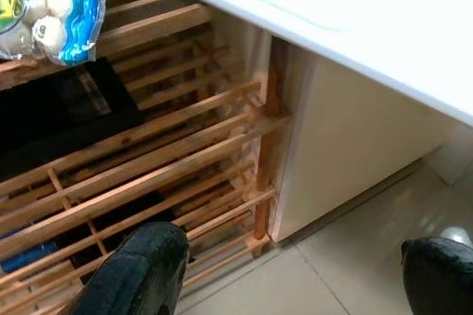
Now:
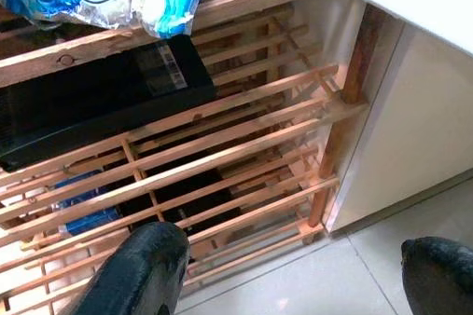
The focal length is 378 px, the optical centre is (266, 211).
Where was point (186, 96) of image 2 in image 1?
[111, 121]
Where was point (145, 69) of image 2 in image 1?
[66, 98]
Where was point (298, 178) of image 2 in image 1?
[237, 192]
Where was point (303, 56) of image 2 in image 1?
[226, 75]
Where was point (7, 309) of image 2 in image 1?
out of view
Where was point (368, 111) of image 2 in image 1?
[292, 123]
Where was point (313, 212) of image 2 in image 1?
[257, 224]
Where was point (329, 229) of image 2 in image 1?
[275, 240]
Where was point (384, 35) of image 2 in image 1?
[295, 51]
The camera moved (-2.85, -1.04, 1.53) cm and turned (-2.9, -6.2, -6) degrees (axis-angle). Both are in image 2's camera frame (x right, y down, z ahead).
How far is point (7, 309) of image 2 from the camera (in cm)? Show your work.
Match in image 1: out of view, so can't triangulate
Depth ≈ 55.8 cm
